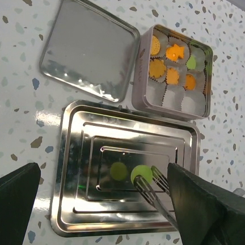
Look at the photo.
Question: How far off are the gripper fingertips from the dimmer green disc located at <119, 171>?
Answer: The dimmer green disc located at <119, 171> is 32.4 cm away.

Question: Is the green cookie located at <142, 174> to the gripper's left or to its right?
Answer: Confirmed: right.

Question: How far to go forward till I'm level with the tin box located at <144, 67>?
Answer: The tin box located at <144, 67> is 32.7 cm ahead.

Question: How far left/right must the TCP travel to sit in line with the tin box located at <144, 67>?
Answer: Best guess: 7.3 cm right.

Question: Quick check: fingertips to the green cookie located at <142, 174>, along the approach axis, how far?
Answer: Looks like 17.3 cm.

